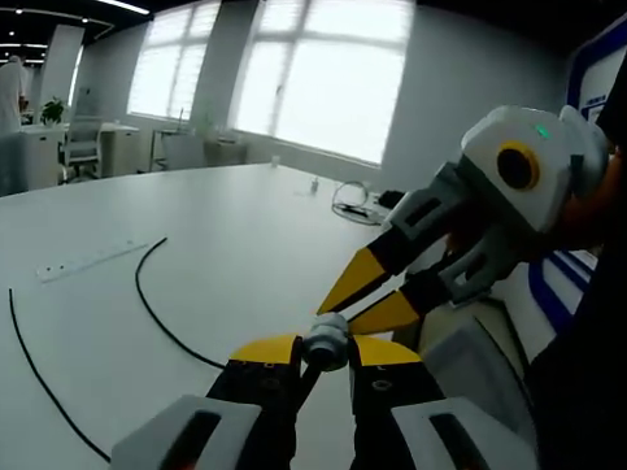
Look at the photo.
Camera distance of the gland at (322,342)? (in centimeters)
about 11.1 centimeters
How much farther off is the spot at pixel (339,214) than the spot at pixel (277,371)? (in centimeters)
about 113.0 centimeters
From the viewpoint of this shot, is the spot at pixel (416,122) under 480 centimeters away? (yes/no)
yes
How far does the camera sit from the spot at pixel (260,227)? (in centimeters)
about 86.8 centimeters
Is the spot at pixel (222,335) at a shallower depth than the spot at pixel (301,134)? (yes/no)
yes
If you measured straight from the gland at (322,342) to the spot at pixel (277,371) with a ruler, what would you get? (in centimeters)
about 3.0 centimeters
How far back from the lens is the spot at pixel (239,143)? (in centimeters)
about 276.7 centimeters
